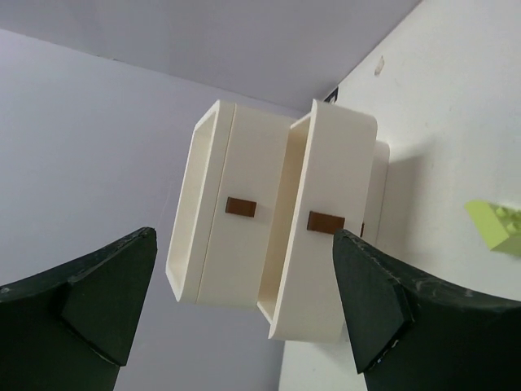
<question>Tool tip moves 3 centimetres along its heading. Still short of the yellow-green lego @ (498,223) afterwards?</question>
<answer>yep</answer>
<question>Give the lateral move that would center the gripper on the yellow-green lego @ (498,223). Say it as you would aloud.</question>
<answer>nineteen centimetres to the right</answer>
